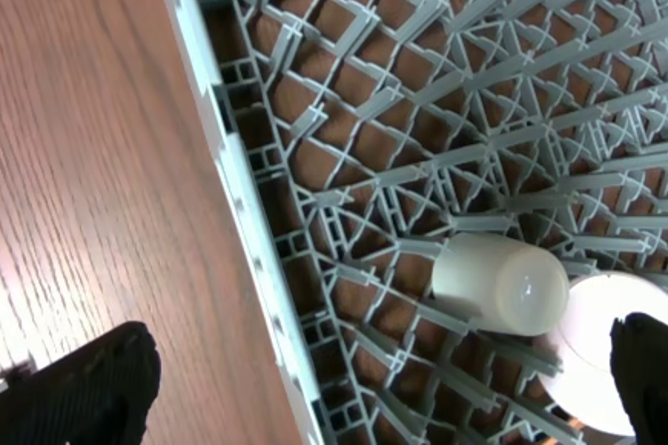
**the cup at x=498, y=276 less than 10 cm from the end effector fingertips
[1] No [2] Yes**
[1]

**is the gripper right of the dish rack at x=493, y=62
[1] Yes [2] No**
[2]

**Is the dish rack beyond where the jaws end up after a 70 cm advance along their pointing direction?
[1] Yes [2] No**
[2]

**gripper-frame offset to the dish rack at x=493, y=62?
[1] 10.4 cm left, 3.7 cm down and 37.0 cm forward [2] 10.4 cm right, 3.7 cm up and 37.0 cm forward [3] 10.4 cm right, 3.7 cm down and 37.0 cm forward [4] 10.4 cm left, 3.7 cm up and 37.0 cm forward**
[3]

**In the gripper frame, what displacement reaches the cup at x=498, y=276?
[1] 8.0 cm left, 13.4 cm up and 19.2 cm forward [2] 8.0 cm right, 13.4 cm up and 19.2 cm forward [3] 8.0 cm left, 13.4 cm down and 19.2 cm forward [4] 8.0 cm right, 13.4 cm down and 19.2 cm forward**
[4]

